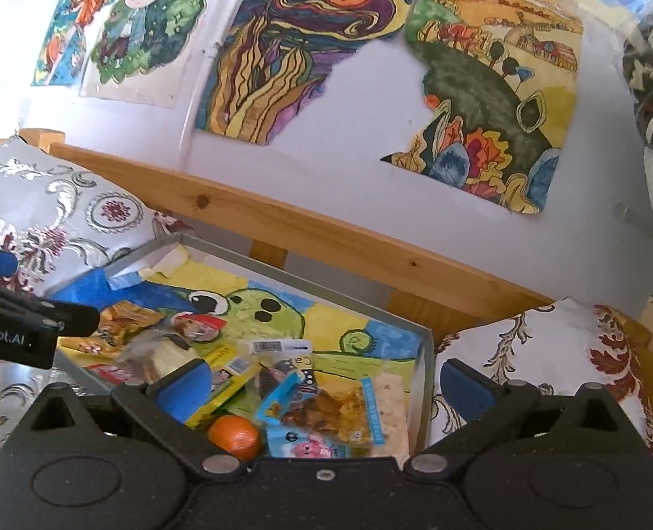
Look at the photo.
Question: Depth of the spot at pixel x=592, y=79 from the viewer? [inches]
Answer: 14.4

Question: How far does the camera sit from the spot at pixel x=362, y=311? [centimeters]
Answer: 42.3

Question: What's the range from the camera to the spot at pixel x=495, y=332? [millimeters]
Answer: 342

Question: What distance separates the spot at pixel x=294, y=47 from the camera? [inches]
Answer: 17.6

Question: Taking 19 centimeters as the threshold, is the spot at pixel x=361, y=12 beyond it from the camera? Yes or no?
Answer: Yes.

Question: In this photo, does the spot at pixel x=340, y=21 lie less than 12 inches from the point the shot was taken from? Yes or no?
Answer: No.

